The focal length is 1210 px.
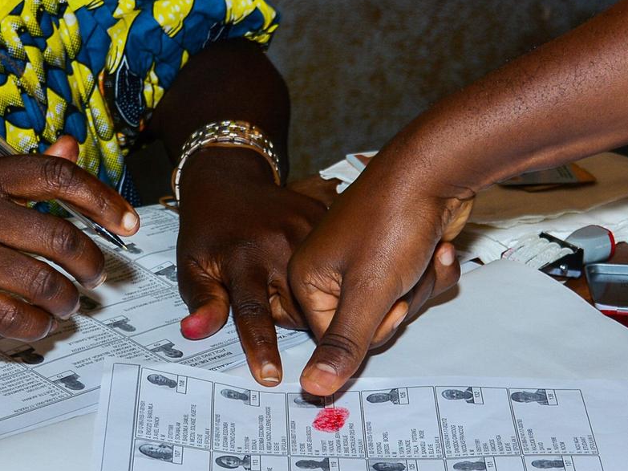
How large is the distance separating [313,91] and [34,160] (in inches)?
70.0

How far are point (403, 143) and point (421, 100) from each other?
6.35 ft

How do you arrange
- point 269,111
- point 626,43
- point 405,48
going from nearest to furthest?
point 626,43 < point 269,111 < point 405,48

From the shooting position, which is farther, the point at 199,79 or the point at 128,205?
the point at 199,79

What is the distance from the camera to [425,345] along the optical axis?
1.05 metres

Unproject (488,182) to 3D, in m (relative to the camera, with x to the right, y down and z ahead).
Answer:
(0.14, -0.04, 1.00)

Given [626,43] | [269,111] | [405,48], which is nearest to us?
[626,43]

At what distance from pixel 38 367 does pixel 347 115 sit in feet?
6.21

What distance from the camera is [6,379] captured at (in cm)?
98

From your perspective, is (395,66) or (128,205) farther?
(395,66)

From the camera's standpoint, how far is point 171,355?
3.40ft

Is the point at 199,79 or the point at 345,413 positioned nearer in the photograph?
the point at 345,413

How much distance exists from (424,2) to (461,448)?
2.05m

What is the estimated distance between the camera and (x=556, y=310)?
3.63ft

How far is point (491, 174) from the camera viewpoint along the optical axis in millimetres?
988

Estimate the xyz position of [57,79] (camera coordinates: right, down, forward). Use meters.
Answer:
(-0.31, -0.19, 1.45)

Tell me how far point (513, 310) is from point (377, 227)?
0.59ft

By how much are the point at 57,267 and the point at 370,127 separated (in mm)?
1825

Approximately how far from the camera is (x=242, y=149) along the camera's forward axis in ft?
4.47

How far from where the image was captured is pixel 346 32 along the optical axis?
9.00 feet

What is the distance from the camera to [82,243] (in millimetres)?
1003

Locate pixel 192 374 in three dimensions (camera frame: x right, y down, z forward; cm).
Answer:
(-10, 11, 97)

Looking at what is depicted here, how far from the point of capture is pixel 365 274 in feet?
3.29
